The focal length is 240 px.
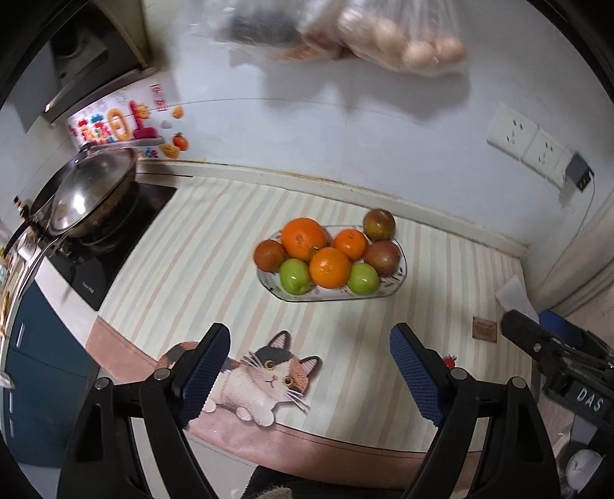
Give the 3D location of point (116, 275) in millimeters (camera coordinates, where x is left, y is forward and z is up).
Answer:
(455, 422, -36)

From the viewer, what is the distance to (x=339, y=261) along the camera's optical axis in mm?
359

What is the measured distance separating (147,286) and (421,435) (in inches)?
23.24

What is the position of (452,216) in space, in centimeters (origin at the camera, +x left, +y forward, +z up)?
(-33.6, 46.8, 10.1)

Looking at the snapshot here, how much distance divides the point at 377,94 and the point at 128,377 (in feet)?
2.23

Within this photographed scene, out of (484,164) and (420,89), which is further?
(484,164)

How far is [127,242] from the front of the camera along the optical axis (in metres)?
0.47

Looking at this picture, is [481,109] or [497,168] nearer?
[481,109]

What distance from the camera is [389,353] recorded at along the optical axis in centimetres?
35.4

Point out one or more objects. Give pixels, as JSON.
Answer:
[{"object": "lidded wok", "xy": [83, 200]}, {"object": "glass dish", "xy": [388, 293]}]

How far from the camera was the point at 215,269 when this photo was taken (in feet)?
1.44

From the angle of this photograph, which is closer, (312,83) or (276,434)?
(276,434)

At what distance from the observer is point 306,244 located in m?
0.39

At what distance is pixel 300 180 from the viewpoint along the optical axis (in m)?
0.53

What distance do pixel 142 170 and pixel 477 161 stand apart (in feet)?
3.14

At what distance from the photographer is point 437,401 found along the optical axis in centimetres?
6.1

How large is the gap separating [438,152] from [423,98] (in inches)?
4.39

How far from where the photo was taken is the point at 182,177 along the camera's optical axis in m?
0.60
